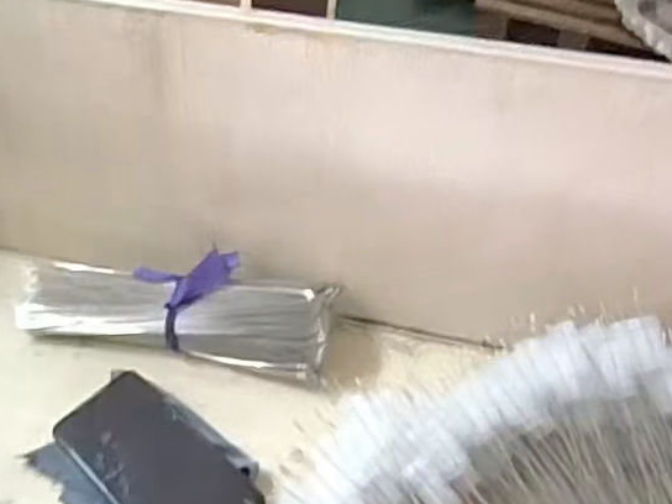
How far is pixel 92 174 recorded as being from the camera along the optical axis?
2.125 ft

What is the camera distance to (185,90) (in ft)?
1.840

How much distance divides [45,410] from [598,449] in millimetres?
419

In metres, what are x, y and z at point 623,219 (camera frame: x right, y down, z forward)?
(0.211, -0.024, 0.552)

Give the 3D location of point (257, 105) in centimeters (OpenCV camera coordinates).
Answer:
(-6.0, -11.1, 55.9)

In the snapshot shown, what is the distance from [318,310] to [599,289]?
22.3 centimetres

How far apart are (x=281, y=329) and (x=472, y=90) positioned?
241 mm

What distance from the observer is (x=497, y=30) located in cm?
274.1

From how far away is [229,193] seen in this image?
2.030 feet

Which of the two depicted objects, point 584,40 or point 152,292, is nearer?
point 152,292

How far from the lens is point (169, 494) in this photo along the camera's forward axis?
51.3cm

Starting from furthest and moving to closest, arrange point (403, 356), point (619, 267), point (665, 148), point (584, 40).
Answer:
1. point (584, 40)
2. point (403, 356)
3. point (619, 267)
4. point (665, 148)

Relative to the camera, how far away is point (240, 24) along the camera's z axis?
0.513m

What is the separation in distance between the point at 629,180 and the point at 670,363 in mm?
140

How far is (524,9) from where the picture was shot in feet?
9.050

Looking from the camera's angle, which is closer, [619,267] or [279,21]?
[279,21]

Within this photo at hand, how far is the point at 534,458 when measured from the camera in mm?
536

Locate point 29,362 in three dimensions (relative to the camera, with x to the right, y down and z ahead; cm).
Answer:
(-25.3, 9.1, 59.7)

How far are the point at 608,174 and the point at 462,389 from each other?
18.8cm

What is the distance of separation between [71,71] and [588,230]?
1.385ft

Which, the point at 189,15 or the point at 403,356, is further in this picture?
the point at 403,356

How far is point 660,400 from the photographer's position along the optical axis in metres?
0.551

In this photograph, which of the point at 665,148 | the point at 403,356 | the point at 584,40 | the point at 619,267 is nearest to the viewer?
the point at 665,148
